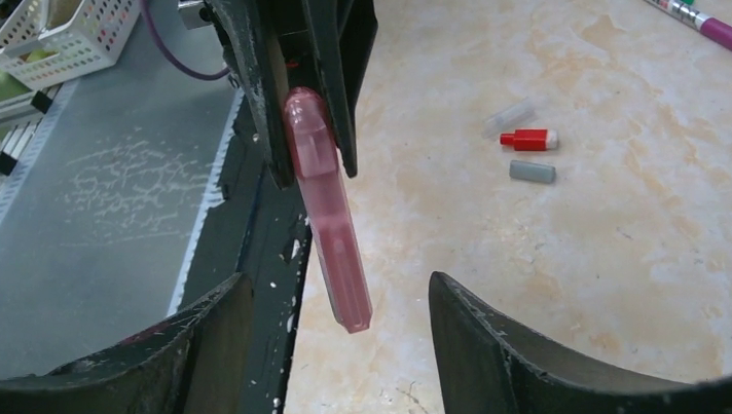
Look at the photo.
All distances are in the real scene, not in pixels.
Question: distance the spot at (370,192) and the spot at (520,373)
Answer: about 0.310 meters

Question: What's the depth of the spot at (118,311) in this frame?
Answer: about 0.408 meters

Question: Compute the depth of the spot at (531,113) in camera coordinates.
Answer: about 0.361 meters

Question: How far does the camera sit from the spot at (370,192)?
Answer: about 0.381 meters

Question: depth of the spot at (520,373)
Answer: about 0.074 meters

Question: Let me know whether the spot at (608,336) is farther from the camera than 0.4 meters.
Answer: no

